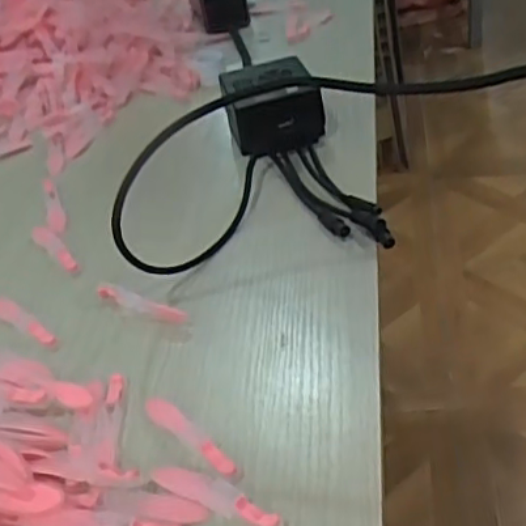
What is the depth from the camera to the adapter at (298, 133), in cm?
58.1
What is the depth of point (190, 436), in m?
0.399
